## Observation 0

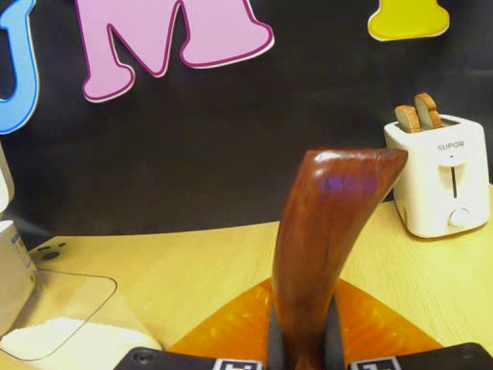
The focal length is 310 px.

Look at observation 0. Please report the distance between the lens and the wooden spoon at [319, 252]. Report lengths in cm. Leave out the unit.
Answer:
8.3
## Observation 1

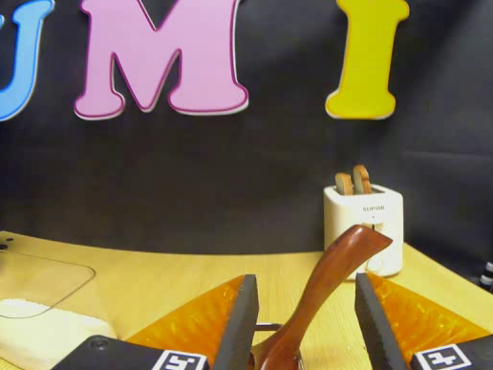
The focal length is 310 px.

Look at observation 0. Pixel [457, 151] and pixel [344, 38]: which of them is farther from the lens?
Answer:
pixel [344, 38]
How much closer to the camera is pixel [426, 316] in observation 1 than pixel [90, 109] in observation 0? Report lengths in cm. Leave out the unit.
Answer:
41.3
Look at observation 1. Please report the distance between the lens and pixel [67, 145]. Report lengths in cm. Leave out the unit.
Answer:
56.5
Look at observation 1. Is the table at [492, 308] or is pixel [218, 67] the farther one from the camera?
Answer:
pixel [218, 67]
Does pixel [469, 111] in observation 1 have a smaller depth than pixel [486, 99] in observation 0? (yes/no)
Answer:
no
